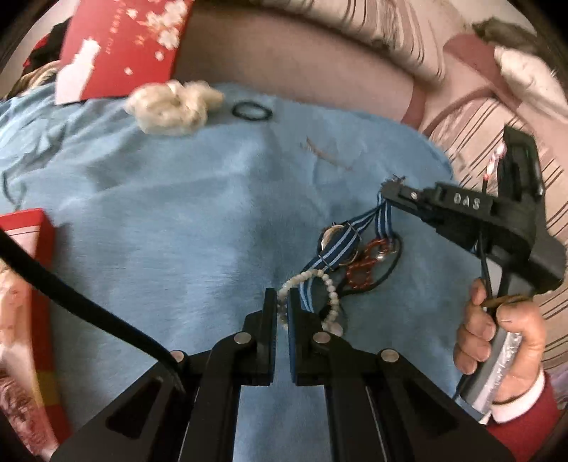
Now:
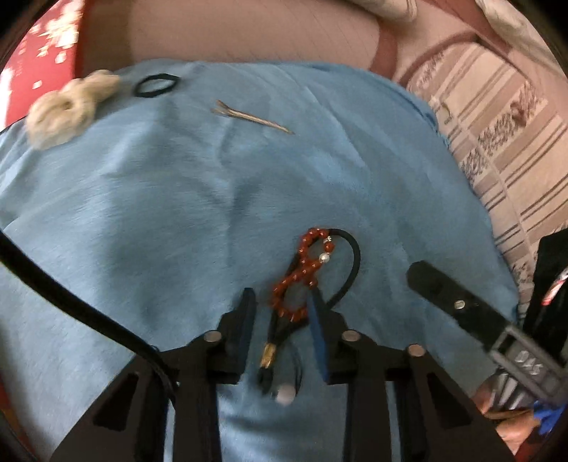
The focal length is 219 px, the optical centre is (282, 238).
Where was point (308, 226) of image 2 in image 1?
[370, 238]
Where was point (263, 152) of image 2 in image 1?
[341, 184]
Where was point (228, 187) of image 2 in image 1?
[325, 205]
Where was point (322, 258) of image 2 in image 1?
[379, 257]
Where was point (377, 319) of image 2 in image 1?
[410, 304]
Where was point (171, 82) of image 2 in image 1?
[265, 113]
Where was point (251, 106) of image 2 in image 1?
[326, 147]
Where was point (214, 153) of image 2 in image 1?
[310, 179]
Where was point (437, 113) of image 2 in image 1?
[452, 162]
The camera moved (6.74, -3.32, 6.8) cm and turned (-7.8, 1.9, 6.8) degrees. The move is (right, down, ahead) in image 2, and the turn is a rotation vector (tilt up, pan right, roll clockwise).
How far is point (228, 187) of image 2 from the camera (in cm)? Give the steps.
In image 1: (325, 205)
Lens distortion: small
Corrected for the turn = (325, 205) rotated by (7.8, -1.9, -6.8) degrees = (313, 169)
Disparity in x = 313 - 228 = 85 px
Pixels from centre = 313 - 282 = 31 px
Depth = (focal length * move right - pixels from centre * move ahead) / disparity = (219 * 6.74 - 31 * 6.8) / 85 = (1476.06 - 210.8) / 85 = 1265.26 / 85 = 14.9 cm
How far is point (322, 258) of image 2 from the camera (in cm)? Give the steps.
In image 1: (379, 257)
Lens distortion: too large to triangulate
Estimated depth ~ 14.8 cm
